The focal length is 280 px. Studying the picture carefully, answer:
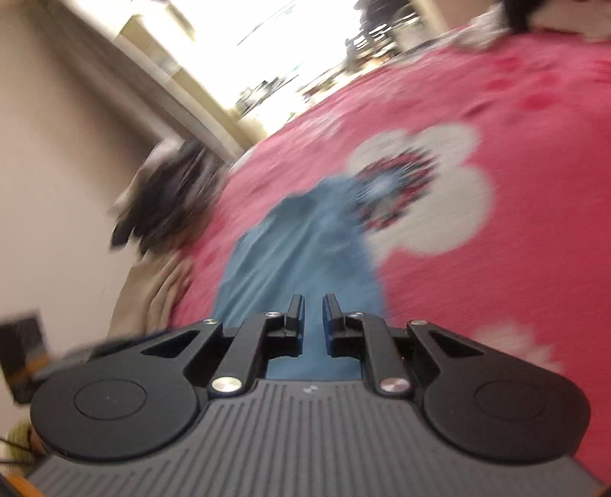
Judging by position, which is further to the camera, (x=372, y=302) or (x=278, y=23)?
(x=278, y=23)

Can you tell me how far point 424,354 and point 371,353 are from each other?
16 millimetres

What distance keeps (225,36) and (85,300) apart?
9.750ft

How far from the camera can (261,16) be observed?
235.7 cm

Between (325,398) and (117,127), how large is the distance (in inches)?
76.86

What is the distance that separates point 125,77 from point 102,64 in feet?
0.65

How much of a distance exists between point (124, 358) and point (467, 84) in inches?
13.51

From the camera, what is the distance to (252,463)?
1.44 inches

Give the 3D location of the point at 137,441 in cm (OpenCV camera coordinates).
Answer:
(-3.2, 3.7, 3.6)

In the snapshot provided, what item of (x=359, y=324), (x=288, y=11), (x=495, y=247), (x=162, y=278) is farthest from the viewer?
(x=288, y=11)

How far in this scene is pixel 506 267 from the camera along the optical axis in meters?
0.12

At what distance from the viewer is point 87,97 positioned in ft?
3.87

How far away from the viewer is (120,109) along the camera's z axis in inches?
53.75

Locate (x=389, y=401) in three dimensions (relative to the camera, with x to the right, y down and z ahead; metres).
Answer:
(0.017, 0.034, 0.052)

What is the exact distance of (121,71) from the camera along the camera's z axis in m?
1.25

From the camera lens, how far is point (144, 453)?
0.110 feet

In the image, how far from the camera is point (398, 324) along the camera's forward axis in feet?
0.49

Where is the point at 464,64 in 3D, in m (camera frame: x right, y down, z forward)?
(0.190, -0.215, 0.262)

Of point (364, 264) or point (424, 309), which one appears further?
point (364, 264)

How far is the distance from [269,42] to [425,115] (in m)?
3.13

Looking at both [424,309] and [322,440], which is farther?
[424,309]

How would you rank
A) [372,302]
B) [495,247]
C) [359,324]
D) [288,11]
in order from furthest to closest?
[288,11] → [372,302] → [495,247] → [359,324]

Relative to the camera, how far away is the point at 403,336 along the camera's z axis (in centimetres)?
8.5
